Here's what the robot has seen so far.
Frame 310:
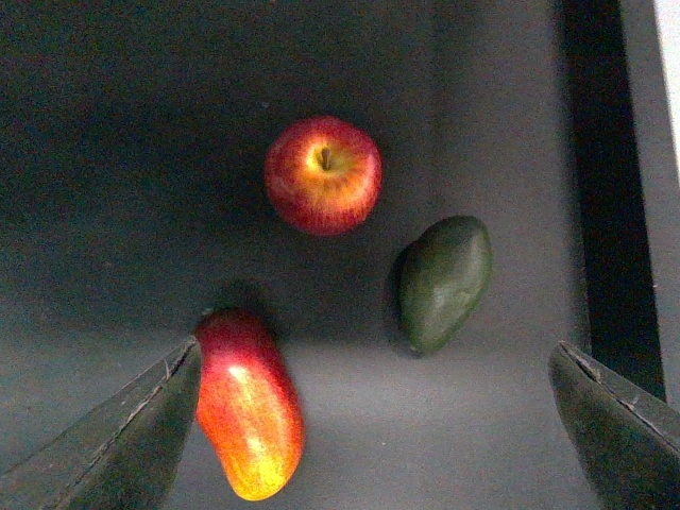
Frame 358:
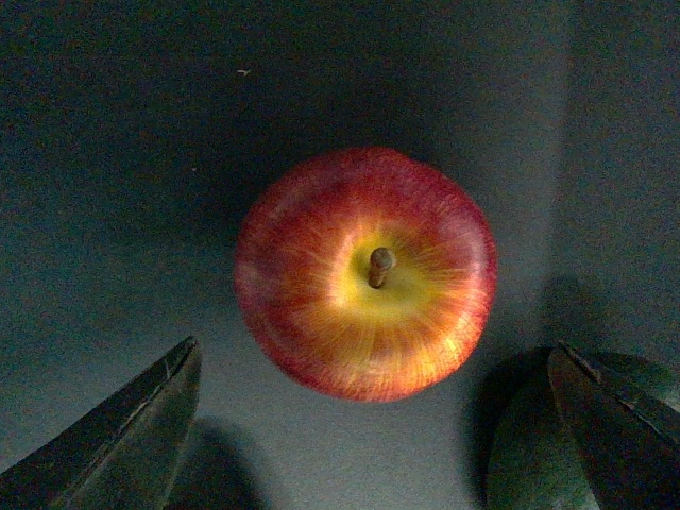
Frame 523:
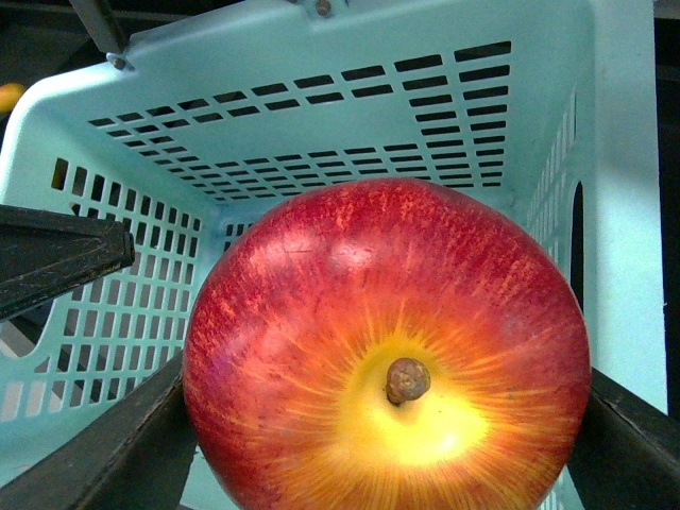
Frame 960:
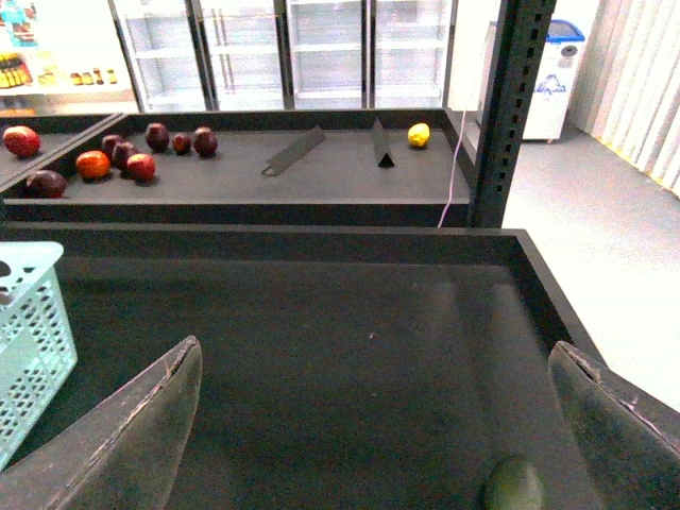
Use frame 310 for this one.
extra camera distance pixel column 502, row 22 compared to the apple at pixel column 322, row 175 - 0.101 metres
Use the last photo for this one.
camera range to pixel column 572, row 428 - 0.092 metres
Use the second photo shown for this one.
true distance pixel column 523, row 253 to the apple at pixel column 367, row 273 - 0.097 metres
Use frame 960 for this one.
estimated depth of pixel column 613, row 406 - 0.079 metres
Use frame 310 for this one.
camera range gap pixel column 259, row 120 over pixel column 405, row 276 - 0.049 metres
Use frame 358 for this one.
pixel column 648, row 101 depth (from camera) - 0.183 metres
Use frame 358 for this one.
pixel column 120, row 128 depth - 0.172 metres
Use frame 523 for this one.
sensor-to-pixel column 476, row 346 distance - 0.065 metres
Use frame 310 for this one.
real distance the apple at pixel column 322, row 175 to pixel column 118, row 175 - 0.175 metres
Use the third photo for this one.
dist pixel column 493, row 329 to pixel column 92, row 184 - 0.337 metres
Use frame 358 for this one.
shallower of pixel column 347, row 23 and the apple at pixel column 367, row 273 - the apple at pixel column 367, row 273
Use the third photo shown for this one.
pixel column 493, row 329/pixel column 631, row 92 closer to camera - pixel column 493, row 329
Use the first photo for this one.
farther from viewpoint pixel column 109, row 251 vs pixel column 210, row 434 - pixel column 109, row 251
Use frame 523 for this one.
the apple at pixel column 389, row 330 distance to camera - 0.066 metres
